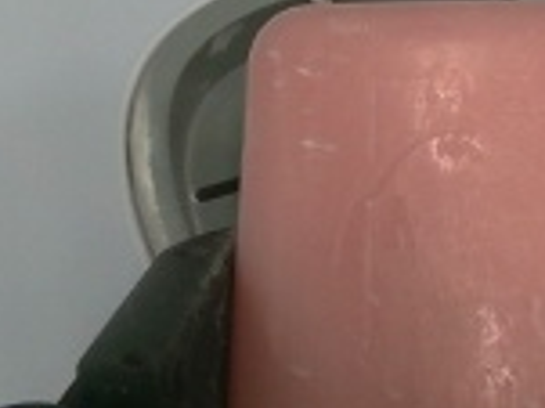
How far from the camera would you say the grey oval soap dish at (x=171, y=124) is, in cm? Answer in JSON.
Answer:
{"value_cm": 13.0}
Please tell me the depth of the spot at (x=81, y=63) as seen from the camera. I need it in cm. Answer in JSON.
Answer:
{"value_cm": 19.9}
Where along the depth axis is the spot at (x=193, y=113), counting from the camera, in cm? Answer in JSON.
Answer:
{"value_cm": 13.2}
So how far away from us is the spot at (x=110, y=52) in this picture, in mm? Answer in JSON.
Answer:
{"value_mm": 199}
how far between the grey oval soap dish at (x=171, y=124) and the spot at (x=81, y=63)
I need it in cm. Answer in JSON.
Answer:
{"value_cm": 7.9}
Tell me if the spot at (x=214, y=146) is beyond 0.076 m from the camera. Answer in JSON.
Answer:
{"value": true}
